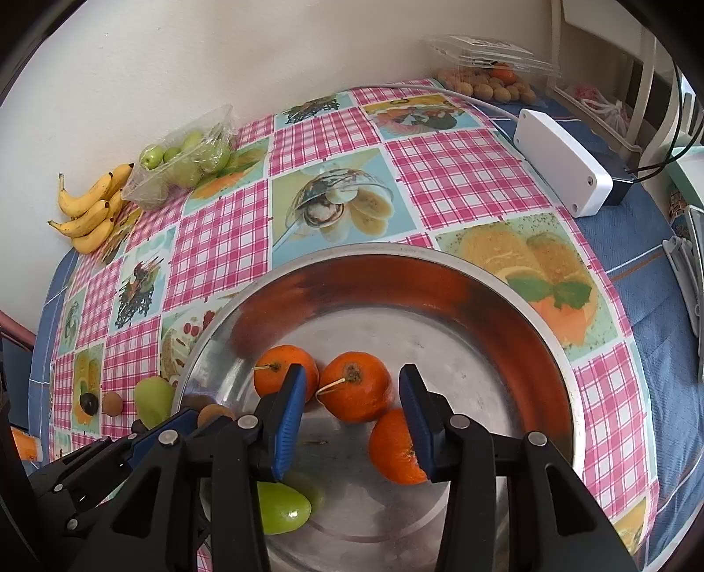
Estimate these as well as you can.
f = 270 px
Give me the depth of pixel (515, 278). 15.6 cm
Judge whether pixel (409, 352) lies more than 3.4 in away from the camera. yes
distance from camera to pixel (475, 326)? 14.0 cm
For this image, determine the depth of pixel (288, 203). 23.0 cm
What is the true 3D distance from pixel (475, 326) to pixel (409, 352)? 4.1 cm
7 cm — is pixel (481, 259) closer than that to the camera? no
